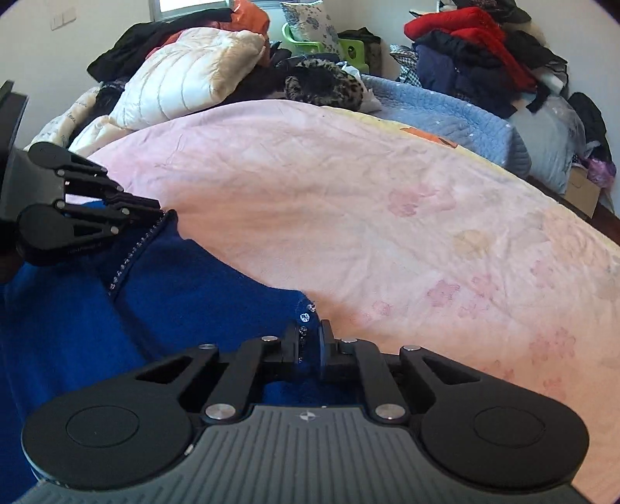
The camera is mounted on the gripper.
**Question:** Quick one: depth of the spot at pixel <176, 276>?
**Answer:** Close to 177 millimetres.

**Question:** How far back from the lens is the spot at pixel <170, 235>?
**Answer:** Its depth is about 205 millimetres.

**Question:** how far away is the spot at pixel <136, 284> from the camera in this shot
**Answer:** That's 173 millimetres.

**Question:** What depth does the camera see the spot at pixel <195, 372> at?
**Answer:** I'd estimate 69 millimetres.

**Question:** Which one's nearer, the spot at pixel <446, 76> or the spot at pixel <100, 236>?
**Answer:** The nearer one is the spot at pixel <100, 236>.

